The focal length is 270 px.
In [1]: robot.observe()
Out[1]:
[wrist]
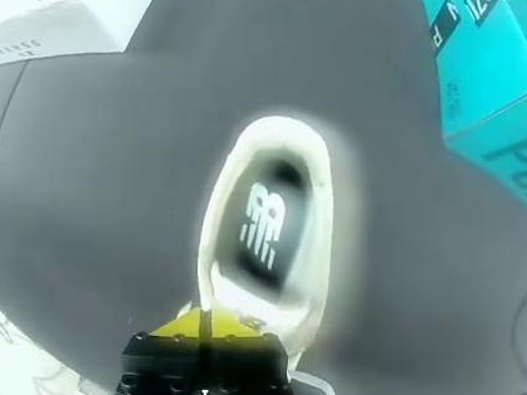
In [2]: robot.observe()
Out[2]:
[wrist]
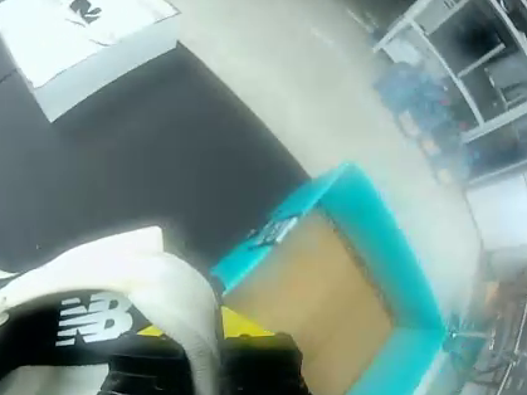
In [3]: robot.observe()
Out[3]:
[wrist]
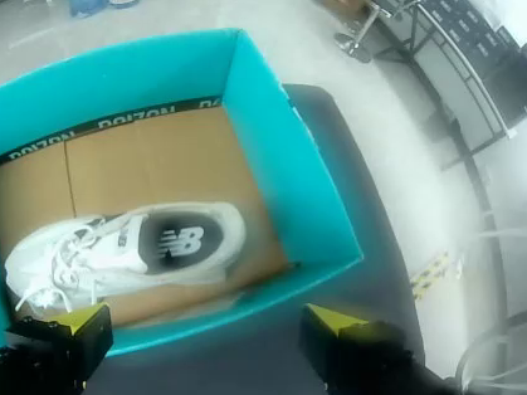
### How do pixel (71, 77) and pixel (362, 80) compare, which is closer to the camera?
Pixel (71, 77) is nearer the lens.

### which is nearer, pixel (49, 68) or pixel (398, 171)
Pixel (49, 68) is closer to the camera.

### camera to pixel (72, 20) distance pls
About 50.3 inches from the camera.

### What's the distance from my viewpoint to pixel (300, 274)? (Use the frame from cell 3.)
10.6 inches.

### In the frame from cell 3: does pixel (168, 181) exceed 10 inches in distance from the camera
yes

